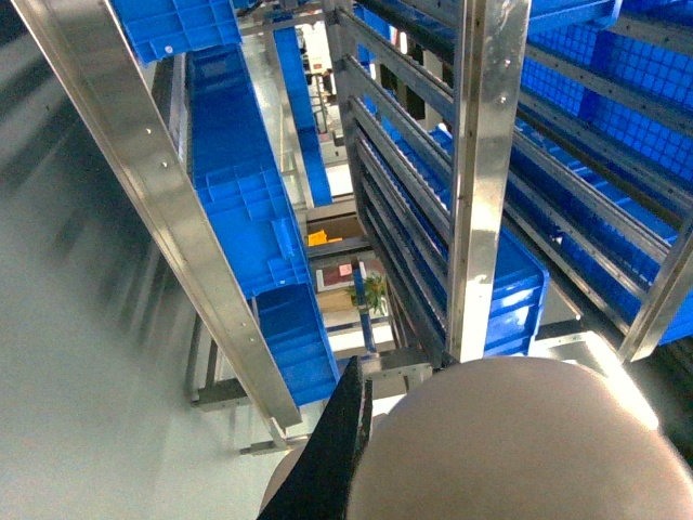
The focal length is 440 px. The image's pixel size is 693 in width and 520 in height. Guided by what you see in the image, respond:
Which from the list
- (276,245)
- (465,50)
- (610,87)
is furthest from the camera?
(610,87)

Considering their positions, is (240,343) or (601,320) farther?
(601,320)

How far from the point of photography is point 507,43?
0.624 metres

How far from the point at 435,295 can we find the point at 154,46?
38.30 inches

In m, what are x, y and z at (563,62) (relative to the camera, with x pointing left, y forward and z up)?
(-0.589, 1.235, 0.593)

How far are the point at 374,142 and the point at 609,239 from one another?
82.4 centimetres

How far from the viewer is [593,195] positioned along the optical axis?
1302 millimetres

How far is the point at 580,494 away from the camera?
0.204ft

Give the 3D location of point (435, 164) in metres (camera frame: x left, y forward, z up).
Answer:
(-0.197, 1.092, 0.265)

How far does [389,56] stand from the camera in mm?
1125

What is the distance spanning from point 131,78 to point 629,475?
0.698 meters

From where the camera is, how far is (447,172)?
1.028 meters

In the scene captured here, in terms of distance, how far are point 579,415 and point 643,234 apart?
1.314m

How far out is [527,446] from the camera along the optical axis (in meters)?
0.068

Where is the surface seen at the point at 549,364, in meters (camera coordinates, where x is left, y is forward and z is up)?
(-0.036, 0.082, -0.018)

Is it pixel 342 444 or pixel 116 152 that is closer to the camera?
pixel 342 444

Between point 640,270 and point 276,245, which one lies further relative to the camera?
point 640,270

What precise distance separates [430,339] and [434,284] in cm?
17.6

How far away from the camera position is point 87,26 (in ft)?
1.783

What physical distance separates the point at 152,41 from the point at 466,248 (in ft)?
2.167

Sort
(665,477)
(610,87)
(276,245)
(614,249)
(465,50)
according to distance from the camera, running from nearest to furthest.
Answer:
1. (665,477)
2. (465,50)
3. (276,245)
4. (610,87)
5. (614,249)

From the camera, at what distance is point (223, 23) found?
26.19 inches

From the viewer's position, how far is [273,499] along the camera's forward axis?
0.230 feet
